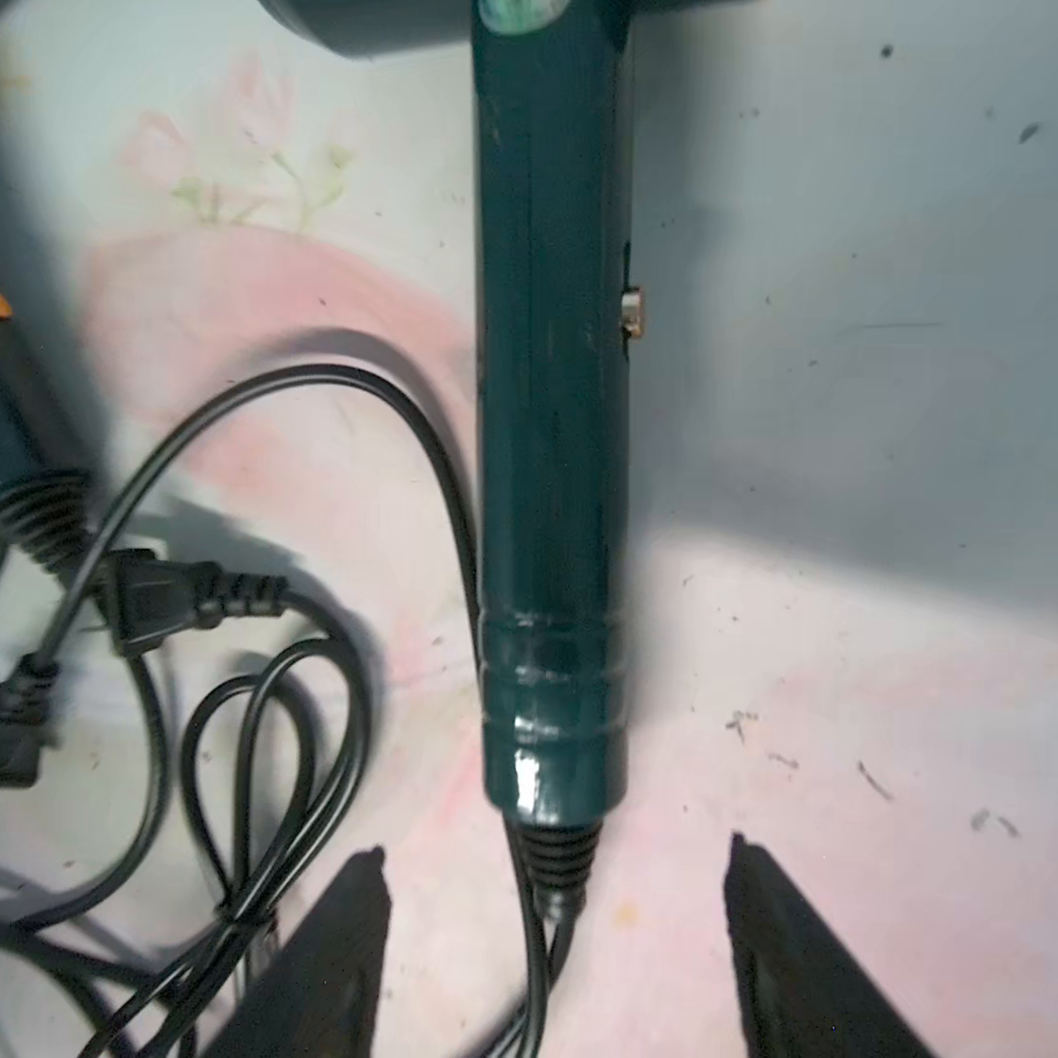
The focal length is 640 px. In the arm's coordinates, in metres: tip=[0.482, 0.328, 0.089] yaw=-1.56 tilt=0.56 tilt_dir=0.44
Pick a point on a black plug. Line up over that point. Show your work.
Black plug: at (156, 595)
Where the gripper would land: (578, 803)
Offset right in the picture ≈ -0.123 m
Offset up in the picture ≈ 0.031 m
Picture right, in the arm's axes = (cos(yaw), sin(yaw)) = (cos(-1.56), sin(-1.56)) = (0.011, -1.000)
Picture up, in the arm's axes = (-sin(yaw), cos(yaw)) = (1.000, 0.011)
Move = offset right * picture right + offset up * picture up = -0.123 * (0.011, -1.000) + 0.031 * (1.000, 0.011) = (0.030, 0.123) m
Target = tip + move = (0.482, 0.328) + (0.030, 0.123) = (0.512, 0.451) m
Distance to move = sqrt(0.030^2 + 0.123^2) = 0.127 m
Lined up before moving (within 0.02 m)? 0.127 >= 0.02, so no
